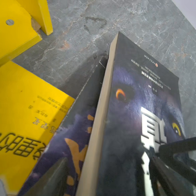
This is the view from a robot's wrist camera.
For a straight-on approach to the purple book near <75, 136>, shift the end effector 0.03 metres to the left and 0.01 metres up.
The fingertips would come level with the purple book near <75, 136> after a forward move of 0.02 metres.
